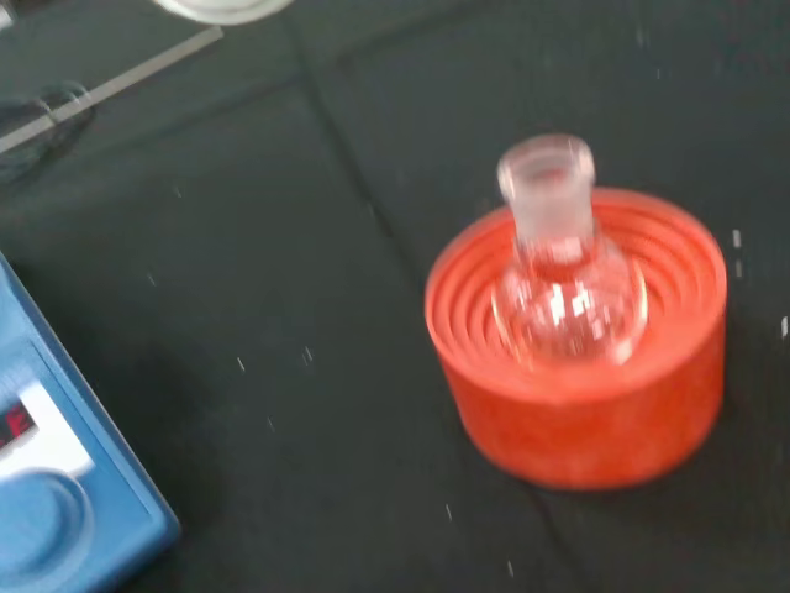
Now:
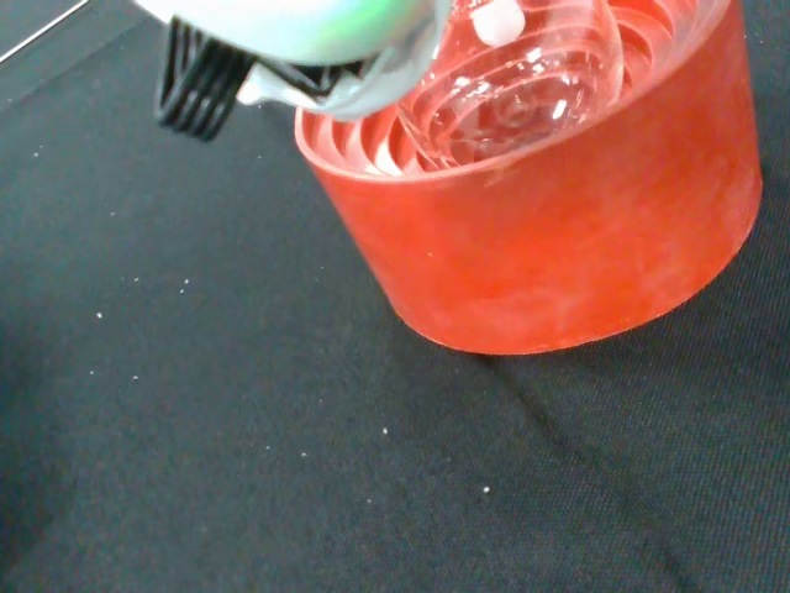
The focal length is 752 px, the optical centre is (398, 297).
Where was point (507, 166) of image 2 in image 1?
[562, 404]
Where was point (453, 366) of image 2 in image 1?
[499, 479]
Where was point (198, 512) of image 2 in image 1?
[319, 541]
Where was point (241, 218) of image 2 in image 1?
[352, 306]
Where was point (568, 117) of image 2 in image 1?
[604, 338]
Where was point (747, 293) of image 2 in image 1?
[694, 479]
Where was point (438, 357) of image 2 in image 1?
[489, 469]
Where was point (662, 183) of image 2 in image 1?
[652, 418]
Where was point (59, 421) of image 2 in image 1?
[215, 445]
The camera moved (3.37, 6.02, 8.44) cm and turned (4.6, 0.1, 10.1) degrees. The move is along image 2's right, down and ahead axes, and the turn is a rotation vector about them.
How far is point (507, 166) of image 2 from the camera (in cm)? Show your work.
Same point in image 1: (562, 404)
Lens distortion: small
With the camera's turn undone = (562, 404) rotated by (-4.6, -0.1, -10.1) degrees = (585, 435)
Parallax in y = 435 - 166 = 269 px
Pixels from centre = 435 - 297 = 138 px
Depth = (focal length * move down - pixels from centre * move ahead) / parallax = (752 * 6.02 - 138 * 8.44) / 269 = (4527.04 - 1164.72) / 269 = 3362.32 / 269 = 12.5 cm
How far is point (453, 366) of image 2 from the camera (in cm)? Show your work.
Same point in image 1: (499, 479)
Lens distortion: small
With the camera's turn undone = (499, 479) rotated by (-4.6, -0.1, -10.1) degrees = (536, 523)
Parallax in y = 523 - 366 = 157 px
Pixels from centre = 523 - 297 = 226 px
Depth = (focal length * move down - pixels from centre * move ahead) / parallax = (752 * 6.02 - 226 * 8.44) / 157 = (4527.04 - 1907.44) / 157 = 2619.6 / 157 = 16.7 cm
